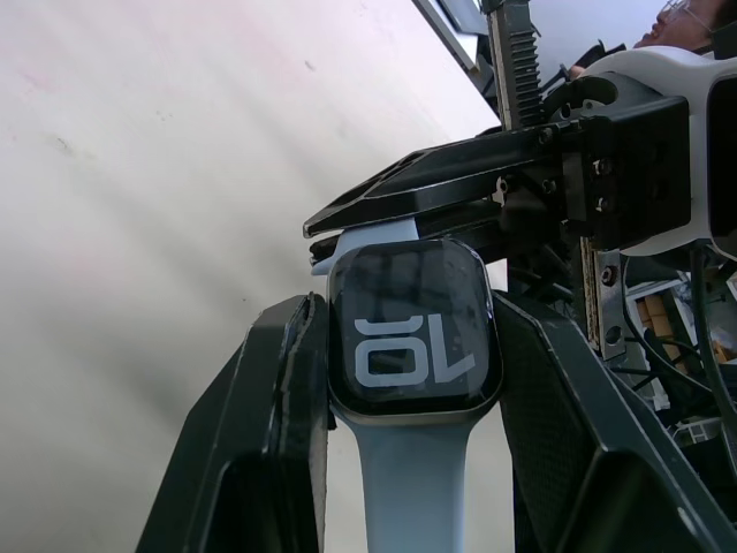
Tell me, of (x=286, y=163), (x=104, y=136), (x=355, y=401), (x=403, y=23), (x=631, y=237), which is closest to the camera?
(x=355, y=401)

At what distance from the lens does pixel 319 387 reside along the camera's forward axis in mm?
73

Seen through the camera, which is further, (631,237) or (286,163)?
(286,163)

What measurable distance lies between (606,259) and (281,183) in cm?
18.3

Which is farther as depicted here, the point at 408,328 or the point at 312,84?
the point at 312,84

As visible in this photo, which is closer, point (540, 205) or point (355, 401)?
point (355, 401)

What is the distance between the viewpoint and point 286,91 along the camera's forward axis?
0.31 m

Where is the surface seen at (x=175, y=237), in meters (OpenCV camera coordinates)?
(-0.081, -0.017, 0.197)

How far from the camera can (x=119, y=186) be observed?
190 mm

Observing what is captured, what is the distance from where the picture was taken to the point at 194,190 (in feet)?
0.71

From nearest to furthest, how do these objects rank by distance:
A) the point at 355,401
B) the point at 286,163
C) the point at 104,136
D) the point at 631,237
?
the point at 355,401, the point at 631,237, the point at 104,136, the point at 286,163

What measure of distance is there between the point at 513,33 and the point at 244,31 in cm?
23.3

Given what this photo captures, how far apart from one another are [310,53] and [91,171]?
23.2cm

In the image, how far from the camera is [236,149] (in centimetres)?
25.0

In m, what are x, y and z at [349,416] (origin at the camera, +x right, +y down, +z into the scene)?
(-0.003, 0.025, 0.083)

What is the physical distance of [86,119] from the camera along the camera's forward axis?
193 mm

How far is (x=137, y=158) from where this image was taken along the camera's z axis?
0.663 ft

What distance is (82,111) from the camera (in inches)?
7.63

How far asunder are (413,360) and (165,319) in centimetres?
12.6

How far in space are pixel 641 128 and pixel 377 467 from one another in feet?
0.35

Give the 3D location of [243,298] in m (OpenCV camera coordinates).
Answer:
(-0.054, 0.010, 0.206)

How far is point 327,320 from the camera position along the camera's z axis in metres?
0.09

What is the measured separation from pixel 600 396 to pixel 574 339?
0.042ft
